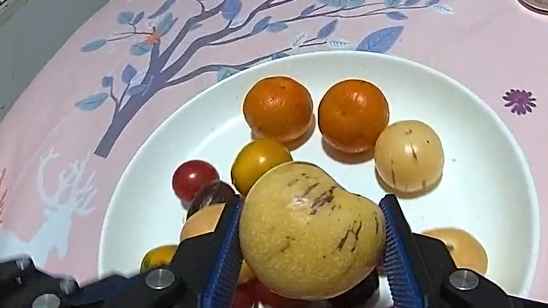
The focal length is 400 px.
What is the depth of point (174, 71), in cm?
38.7
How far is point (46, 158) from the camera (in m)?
0.332
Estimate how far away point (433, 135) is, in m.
0.220
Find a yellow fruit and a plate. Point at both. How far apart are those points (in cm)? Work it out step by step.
Yellow fruit: pixel (312, 233), depth: about 9.8 cm
Plate: pixel (497, 176), depth: about 20.5 cm
Difference across the image: about 10.5 cm
Depth difference = 20.5 - 9.8 = 10.7 cm
Straight-line distance = sqrt(difference across the image^2 + depth difference^2) = sqrt(10.5^2 + 10.7^2) = 15.0 cm
